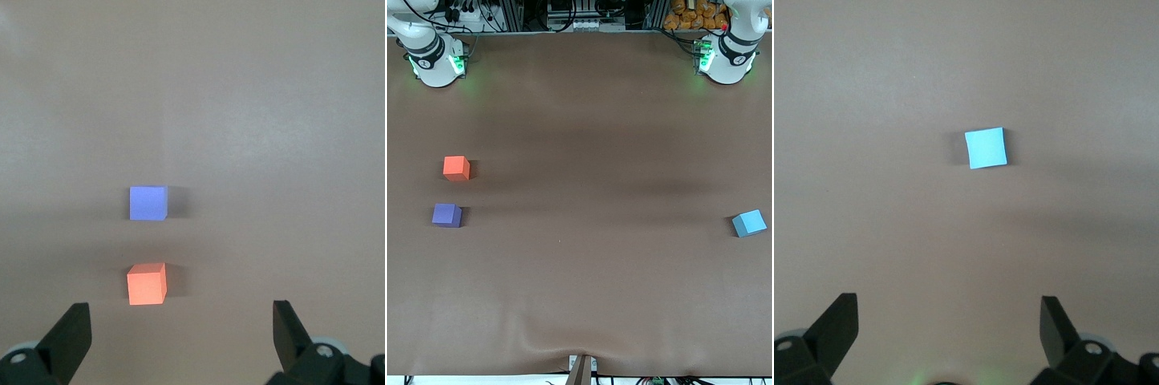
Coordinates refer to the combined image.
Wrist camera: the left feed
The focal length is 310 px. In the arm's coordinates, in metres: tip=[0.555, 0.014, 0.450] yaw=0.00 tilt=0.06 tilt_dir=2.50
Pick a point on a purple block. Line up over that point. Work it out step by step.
Purple block: at (148, 203)
Going straight down, the gripper lands at: (205, 205)
Gap right in the image ~ -0.099 m
Gap up in the image ~ 0.013 m
Image right, in the arm's axes = (cos(yaw), sin(yaw)) = (cos(0.00), sin(0.00)) = (1.000, 0.000)
Image up, in the arm's axes = (-sin(yaw), cos(yaw)) = (0.000, 1.000)
Move = gap right * image right + gap up * image up = -0.099 * (1.000, 0.000) + 0.013 * (0.000, 1.000) = (-0.099, 0.013) m
Target = tip + move = (0.555, 0.014) + (-0.099, 0.013) = (0.456, 0.027) m
Distance to move = sqrt((-0.099)**2 + 0.013**2) = 0.100 m
Lined up to begin with (within 0.02 m)? 0.100 >= 0.02, so no
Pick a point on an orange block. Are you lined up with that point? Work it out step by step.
Orange block: at (146, 284)
Going straight down, the gripper lands at: (205, 205)
Gap right in the image ~ -0.110 m
Gap up in the image ~ -0.138 m
Image right, in the arm's axes = (cos(yaw), sin(yaw)) = (cos(0.00), sin(0.00)) = (1.000, 0.000)
Image up, in the arm's axes = (-sin(yaw), cos(yaw)) = (0.000, 1.000)
Move = gap right * image right + gap up * image up = -0.110 * (1.000, 0.000) + (-0.138) * (0.000, 1.000) = (-0.110, -0.138) m
Target = tip + move = (0.555, 0.014) + (-0.110, -0.138) = (0.445, -0.124) m
Distance to move = sqrt((-0.110)**2 + (-0.138)**2) = 0.176 m
Lined up (within 0.02 m)? 0.176 >= 0.02, so no
